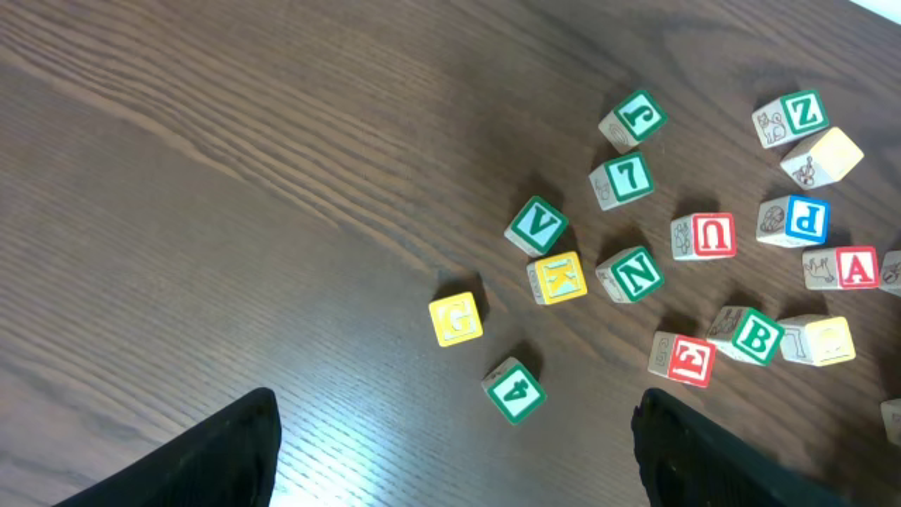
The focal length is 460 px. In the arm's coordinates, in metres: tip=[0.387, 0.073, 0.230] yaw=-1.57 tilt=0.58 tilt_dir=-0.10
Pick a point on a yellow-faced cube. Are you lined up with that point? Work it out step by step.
Yellow-faced cube: pixel (455, 311)
Going straight down, the gripper lands at: (431, 339)
Gap right in the image ≈ 0.015 m
Gap up in the image ≈ 0.020 m
Image right, in the arm's axes = (cos(yaw), sin(yaw)) = (cos(-1.57), sin(-1.57)) = (0.001, -1.000)
Image up, in the arm's axes = (-sin(yaw), cos(yaw)) = (1.000, 0.001)
Move = gap right * image right + gap up * image up = 0.015 * (0.001, -1.000) + 0.020 * (1.000, 0.001) = (0.020, -0.015) m
Goal = tip + move = (0.387, 0.073) + (0.020, -0.015) = (0.407, 0.058) m
Length of the move = sqrt(0.020^2 + (-0.015)^2) = 0.025 m
Lined up (within 0.02 m)? 0.025 >= 0.02, so no
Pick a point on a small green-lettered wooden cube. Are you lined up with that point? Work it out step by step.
Small green-lettered wooden cube: pixel (621, 178)
Going straight down, the gripper lands at: (431, 339)
Gap right in the image ≈ 0.130 m
Gap up in the image ≈ 0.113 m
Image right, in the arm's axes = (cos(yaw), sin(yaw)) = (cos(-1.57), sin(-1.57)) = (0.001, -1.000)
Image up, in the arm's axes = (-sin(yaw), cos(yaw)) = (1.000, 0.001)
Move = gap right * image right + gap up * image up = 0.130 * (0.001, -1.000) + 0.113 * (1.000, 0.001) = (0.113, -0.130) m
Goal = tip + move = (0.387, 0.073) + (0.113, -0.130) = (0.500, -0.057) m
Length of the move = sqrt(0.113^2 + (-0.130)^2) = 0.172 m
Lined up (within 0.02 m)? 0.172 >= 0.02, so no
